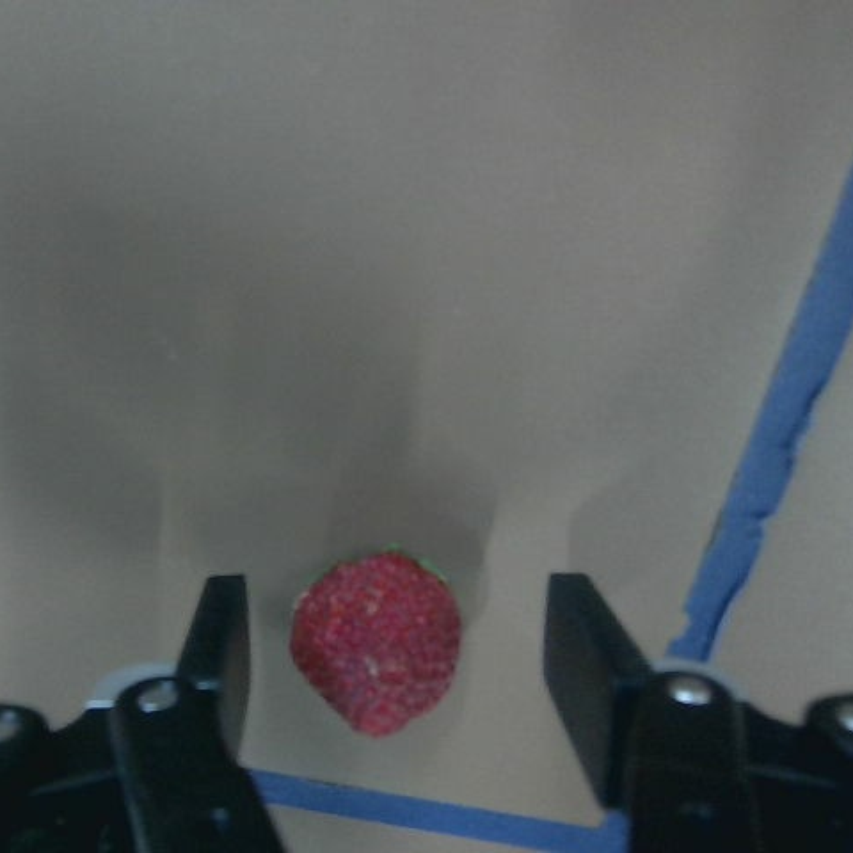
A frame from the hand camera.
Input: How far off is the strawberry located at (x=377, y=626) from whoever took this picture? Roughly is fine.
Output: Roughly 15 centimetres from the viewpoint.
